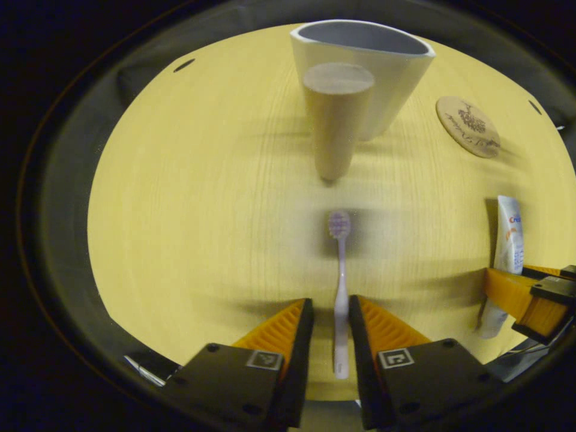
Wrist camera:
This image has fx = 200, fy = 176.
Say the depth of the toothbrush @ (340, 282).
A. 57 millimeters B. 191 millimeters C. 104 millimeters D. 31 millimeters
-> C
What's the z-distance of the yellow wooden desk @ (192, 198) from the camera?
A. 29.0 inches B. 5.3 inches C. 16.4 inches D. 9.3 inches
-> B
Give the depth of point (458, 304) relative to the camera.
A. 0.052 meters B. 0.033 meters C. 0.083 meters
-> C
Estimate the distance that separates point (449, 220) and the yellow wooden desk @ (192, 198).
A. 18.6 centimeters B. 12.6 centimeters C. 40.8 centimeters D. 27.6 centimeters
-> A
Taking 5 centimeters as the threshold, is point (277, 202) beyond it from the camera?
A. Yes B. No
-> A
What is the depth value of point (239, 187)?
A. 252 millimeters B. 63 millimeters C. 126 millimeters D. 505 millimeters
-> C
